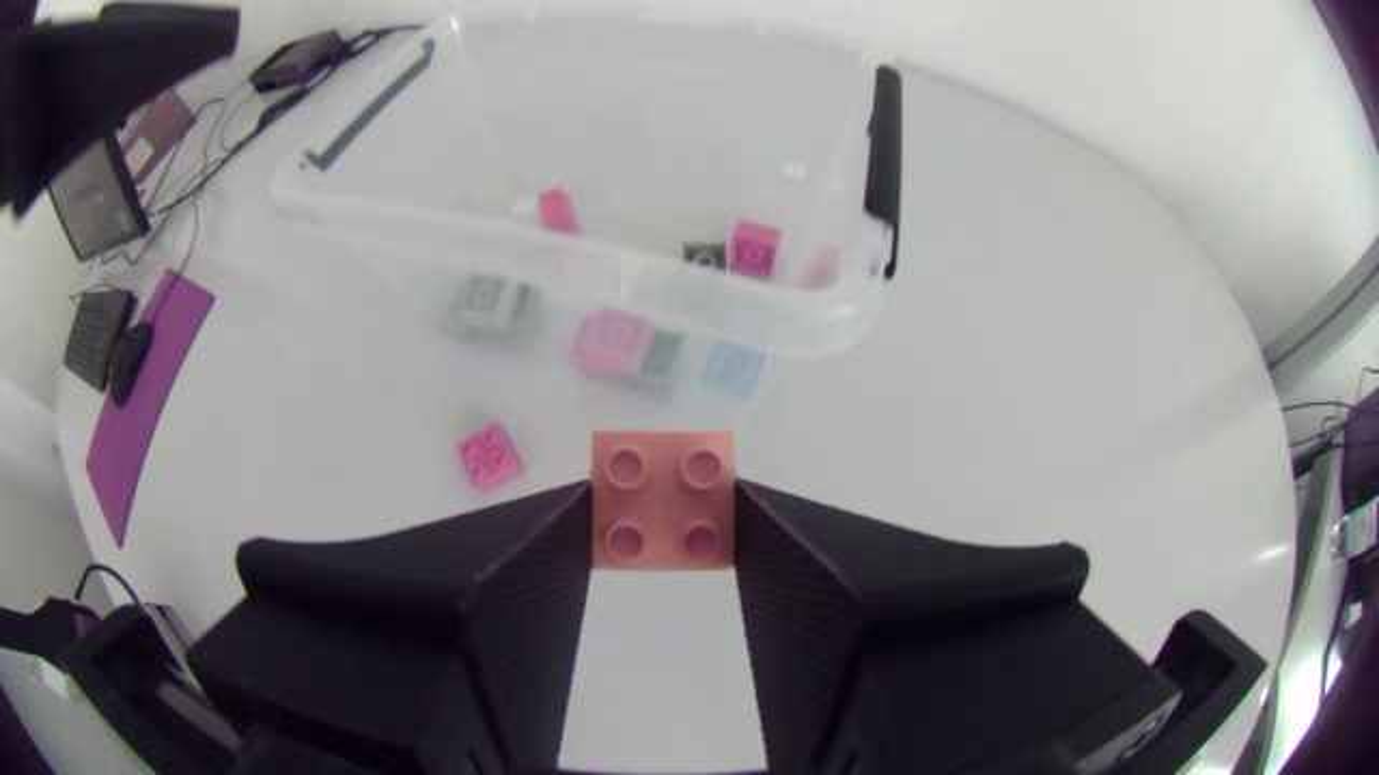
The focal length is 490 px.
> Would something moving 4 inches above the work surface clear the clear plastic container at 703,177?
no
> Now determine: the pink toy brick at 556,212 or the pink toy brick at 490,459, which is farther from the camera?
the pink toy brick at 556,212
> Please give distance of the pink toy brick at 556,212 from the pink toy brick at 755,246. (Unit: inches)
5.7 inches
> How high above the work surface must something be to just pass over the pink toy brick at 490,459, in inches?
0.9 inches
